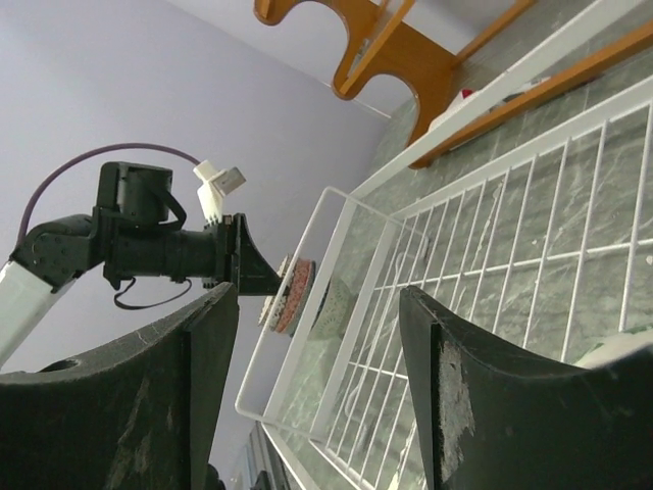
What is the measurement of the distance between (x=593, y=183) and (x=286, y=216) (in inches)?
26.00

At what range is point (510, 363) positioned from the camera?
71mm

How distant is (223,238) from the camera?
0.49 m

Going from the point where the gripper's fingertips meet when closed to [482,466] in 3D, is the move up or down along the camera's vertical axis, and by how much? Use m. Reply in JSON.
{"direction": "down", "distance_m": 0.022}

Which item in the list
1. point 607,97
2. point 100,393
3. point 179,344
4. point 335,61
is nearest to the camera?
point 100,393

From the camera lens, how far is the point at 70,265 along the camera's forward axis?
1.359ft

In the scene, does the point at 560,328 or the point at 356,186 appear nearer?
the point at 560,328

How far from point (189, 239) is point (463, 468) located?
0.45 metres

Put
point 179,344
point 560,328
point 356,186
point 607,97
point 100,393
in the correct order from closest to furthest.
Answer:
point 100,393 → point 179,344 → point 560,328 → point 607,97 → point 356,186

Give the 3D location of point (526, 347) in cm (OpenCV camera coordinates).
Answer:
(13.4, 7.3, 27.6)

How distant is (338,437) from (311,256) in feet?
1.48

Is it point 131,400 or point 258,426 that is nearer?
point 131,400

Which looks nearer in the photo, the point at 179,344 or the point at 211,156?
the point at 179,344

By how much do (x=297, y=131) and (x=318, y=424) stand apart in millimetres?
650

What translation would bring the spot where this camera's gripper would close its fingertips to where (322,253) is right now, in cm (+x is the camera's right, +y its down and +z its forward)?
(-2.2, 0.9, 73.8)

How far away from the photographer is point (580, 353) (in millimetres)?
238

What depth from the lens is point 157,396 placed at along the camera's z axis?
0.09m

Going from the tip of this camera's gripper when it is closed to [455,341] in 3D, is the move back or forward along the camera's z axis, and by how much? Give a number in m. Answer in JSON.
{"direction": "back", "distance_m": 0.064}

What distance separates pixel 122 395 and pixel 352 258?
656 millimetres

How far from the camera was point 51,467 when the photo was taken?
0.06 meters

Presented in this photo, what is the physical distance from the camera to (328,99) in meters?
0.91

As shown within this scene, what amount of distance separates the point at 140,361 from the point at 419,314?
2.70 inches

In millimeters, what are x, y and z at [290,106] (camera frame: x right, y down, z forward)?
(-97, -299, 886)

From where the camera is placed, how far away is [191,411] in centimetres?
10.3

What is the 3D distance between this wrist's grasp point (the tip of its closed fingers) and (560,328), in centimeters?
18.9

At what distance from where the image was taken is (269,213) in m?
0.86

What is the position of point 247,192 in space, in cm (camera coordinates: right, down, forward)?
(-18.5, -10.6, 85.5)
